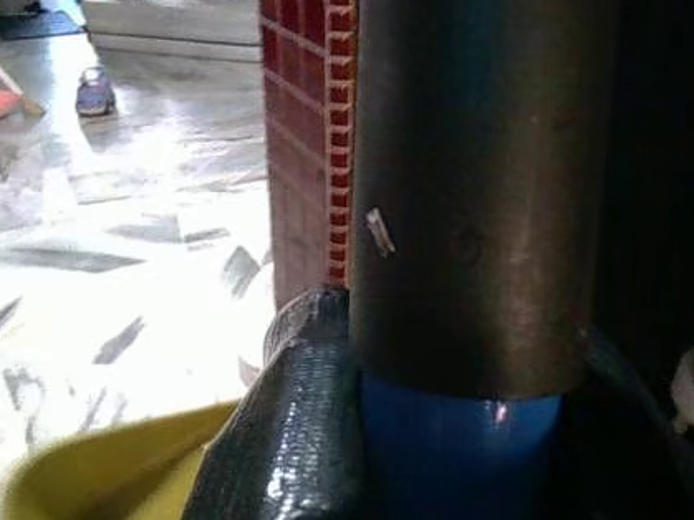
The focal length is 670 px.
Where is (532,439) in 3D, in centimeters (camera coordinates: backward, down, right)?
(-5.9, 1.6, 1.7)

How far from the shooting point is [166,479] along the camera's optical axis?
2.197 feet

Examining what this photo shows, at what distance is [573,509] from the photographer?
0.061 metres

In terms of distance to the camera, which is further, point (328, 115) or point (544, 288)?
point (328, 115)

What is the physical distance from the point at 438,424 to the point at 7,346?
4.810 ft

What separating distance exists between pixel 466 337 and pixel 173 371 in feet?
4.237

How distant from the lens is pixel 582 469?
2.39 inches

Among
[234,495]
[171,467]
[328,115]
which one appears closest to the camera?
[234,495]

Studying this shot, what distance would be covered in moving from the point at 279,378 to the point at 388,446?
1.2 cm

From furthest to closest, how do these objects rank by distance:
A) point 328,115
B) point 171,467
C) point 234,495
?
1. point 171,467
2. point 328,115
3. point 234,495

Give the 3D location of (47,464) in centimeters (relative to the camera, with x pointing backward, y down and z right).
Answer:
(-58.5, 17.6, -25.8)

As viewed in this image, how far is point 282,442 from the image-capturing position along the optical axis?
0.184ft

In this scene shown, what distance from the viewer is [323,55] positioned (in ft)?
1.810

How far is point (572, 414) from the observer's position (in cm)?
6.2

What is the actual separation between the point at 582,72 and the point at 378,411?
34 mm

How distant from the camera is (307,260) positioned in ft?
2.337

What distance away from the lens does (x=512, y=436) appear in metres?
0.058

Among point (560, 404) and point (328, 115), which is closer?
point (560, 404)

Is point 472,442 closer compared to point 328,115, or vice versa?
point 472,442

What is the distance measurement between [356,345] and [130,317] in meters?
1.446

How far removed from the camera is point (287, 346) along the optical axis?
69 millimetres

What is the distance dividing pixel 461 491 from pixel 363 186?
29mm

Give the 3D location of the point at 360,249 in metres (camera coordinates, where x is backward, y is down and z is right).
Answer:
(-0.063, -0.001, 0.001)
